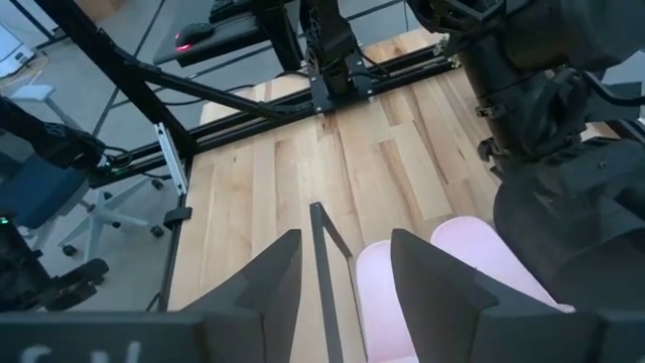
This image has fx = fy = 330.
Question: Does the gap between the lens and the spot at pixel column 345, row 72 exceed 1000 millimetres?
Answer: no

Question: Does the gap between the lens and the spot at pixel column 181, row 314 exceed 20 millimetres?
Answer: yes

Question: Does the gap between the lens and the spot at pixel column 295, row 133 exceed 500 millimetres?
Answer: yes

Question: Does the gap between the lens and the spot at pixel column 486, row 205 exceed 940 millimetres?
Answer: no

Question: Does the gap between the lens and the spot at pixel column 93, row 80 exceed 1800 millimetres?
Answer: yes

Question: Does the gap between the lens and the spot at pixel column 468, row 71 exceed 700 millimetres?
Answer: no

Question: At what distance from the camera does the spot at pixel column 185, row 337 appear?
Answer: 35 millimetres.

